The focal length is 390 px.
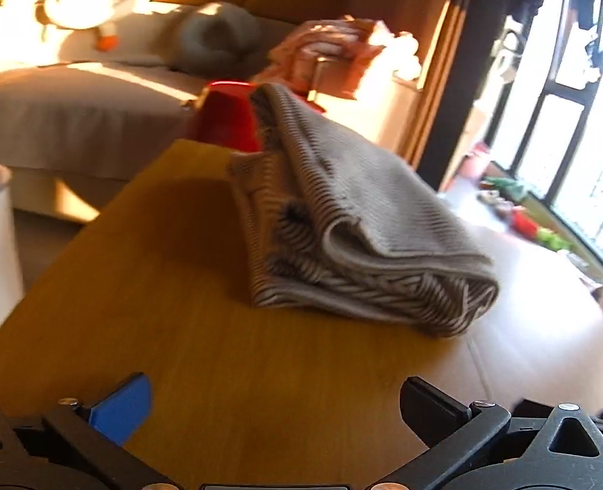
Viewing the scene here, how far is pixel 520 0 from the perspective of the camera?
7.444 ft

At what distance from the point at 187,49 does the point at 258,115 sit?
1146 mm

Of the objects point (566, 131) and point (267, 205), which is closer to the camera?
point (267, 205)

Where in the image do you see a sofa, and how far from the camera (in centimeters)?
(65,98), 83.2 centimeters

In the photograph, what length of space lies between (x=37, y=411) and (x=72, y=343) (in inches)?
1.59

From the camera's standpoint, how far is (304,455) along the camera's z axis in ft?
0.468

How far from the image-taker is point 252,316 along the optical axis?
0.207m

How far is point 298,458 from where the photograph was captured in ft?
0.461

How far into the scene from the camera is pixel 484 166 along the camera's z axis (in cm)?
323.0

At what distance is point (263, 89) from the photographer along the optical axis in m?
0.291

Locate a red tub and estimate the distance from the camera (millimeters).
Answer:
(226,113), 586 millimeters

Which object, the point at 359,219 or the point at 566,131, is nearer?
the point at 359,219

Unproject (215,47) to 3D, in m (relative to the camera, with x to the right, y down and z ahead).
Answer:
(-0.285, -0.697, 1.221)

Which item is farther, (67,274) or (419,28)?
(419,28)

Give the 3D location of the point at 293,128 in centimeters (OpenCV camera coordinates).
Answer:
(-0.5, -7.6, 24.8)

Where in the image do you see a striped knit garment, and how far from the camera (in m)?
(357, 239), 0.199 m

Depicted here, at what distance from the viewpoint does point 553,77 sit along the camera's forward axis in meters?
2.657

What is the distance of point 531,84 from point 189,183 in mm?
3842

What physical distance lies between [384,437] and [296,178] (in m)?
0.144

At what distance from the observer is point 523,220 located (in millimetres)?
2389
